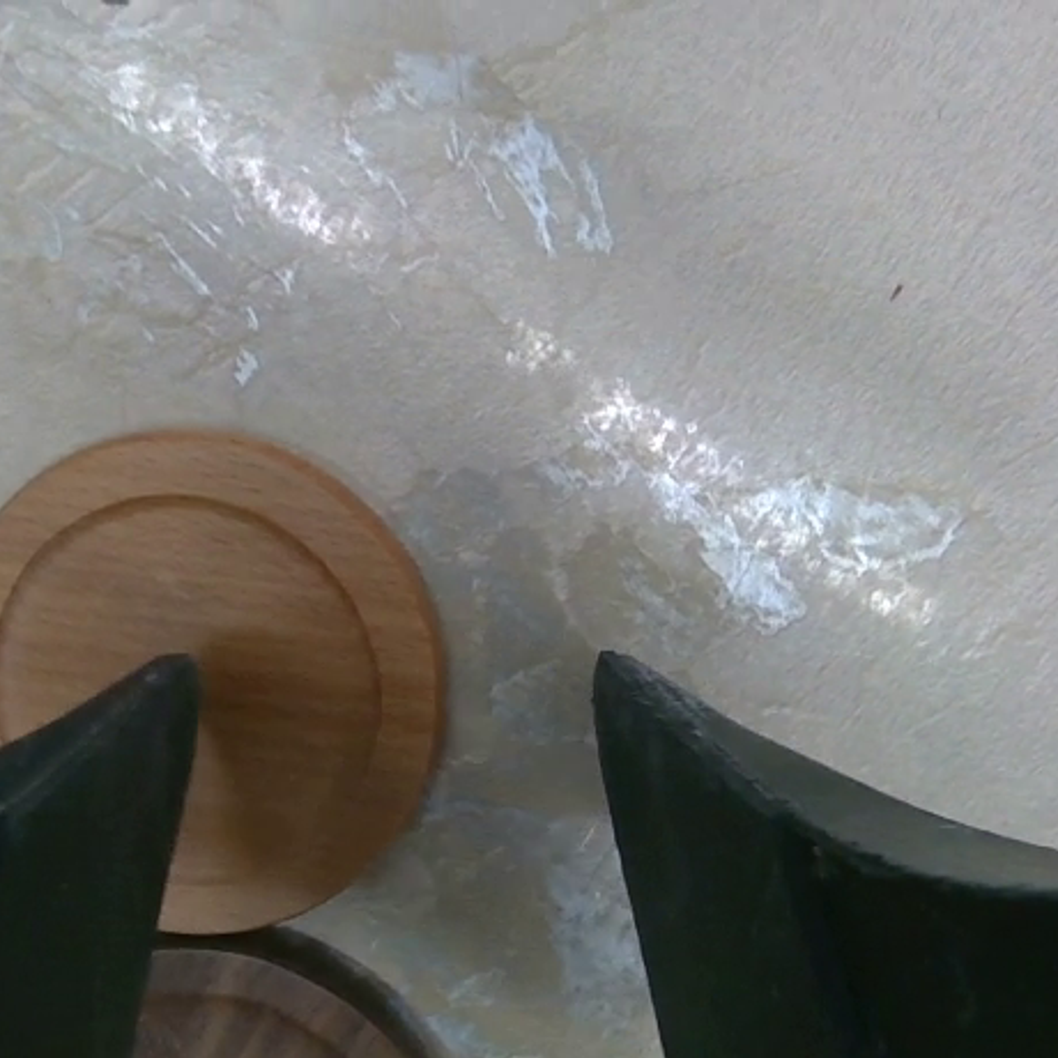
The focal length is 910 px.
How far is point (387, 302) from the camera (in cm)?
15.1
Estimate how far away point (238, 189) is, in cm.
15.1
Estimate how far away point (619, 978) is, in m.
0.163
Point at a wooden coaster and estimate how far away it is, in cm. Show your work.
Position in the image: (205, 546)
Edge pixels: (12, 501), (399, 831)
Apparent span = sqrt((399 - 12)^2 + (831 - 501)^2) = 509 px
Actual span ≈ 8.8 cm
Distance from the camera = focal length * actual span / apparent span = 910 * 8.8 / 509 = 15.7 cm
